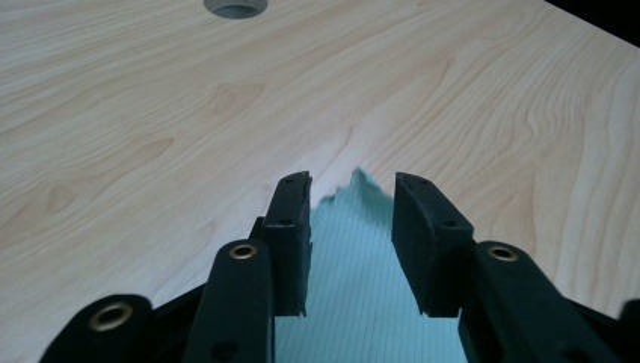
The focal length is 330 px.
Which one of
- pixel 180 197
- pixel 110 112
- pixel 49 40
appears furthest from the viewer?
pixel 49 40

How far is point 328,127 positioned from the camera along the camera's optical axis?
198 mm

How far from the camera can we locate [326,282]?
0.485 ft

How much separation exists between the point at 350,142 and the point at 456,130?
0.072 m

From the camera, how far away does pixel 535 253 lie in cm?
16.7

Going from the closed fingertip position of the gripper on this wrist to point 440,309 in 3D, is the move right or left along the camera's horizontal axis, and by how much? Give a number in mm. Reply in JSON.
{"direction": "right", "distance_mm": 19}

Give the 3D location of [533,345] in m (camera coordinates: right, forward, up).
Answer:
(0.031, 0.047, -0.024)

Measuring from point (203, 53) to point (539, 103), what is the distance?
240 mm

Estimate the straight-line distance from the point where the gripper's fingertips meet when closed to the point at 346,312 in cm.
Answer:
5.7

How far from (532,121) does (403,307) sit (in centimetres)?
16.4

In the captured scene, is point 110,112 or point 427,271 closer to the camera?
point 427,271

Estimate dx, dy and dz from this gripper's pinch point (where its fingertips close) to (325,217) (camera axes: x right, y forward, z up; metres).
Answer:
(-0.007, 0.052, -0.010)

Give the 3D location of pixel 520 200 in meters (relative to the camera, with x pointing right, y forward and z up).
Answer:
(0.113, 0.185, -0.010)

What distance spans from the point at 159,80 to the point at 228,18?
0.266 feet

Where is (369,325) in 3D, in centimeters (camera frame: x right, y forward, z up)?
(2.1, 14.0, -6.1)

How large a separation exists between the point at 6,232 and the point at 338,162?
15.8 cm

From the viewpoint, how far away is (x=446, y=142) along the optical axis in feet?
0.664

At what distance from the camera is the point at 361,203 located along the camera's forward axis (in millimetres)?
172

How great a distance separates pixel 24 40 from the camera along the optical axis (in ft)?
0.689

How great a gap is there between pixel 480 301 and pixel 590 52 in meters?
0.322

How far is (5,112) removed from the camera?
178mm

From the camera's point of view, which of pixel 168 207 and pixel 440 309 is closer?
pixel 440 309

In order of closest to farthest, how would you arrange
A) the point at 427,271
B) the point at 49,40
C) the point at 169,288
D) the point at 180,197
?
1. the point at 427,271
2. the point at 169,288
3. the point at 180,197
4. the point at 49,40

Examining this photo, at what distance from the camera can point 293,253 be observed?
76mm

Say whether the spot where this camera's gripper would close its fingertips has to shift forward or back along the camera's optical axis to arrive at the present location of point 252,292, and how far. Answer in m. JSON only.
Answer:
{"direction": "back", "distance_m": 0.056}

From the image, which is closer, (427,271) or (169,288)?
(427,271)

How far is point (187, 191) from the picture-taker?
0.165m
